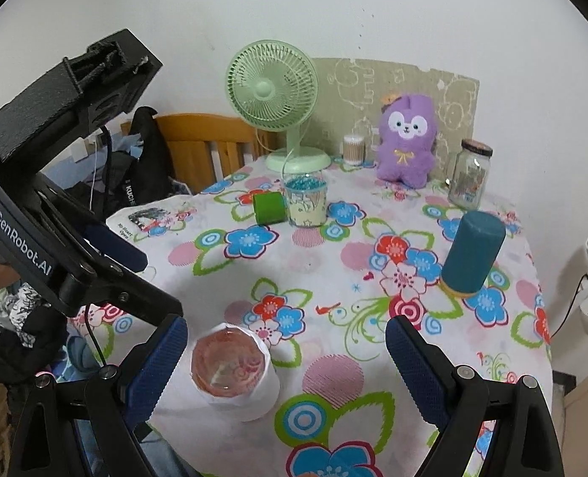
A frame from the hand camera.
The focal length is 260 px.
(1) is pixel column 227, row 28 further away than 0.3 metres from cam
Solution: yes
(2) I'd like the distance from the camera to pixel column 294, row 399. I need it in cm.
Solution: 20.9 centimetres
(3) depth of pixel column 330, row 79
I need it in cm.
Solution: 59.5 centimetres
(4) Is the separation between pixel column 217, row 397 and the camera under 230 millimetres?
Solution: yes
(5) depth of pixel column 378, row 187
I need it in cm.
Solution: 55.0 centimetres
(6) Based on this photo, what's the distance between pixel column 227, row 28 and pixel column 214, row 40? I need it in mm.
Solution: 68 millimetres
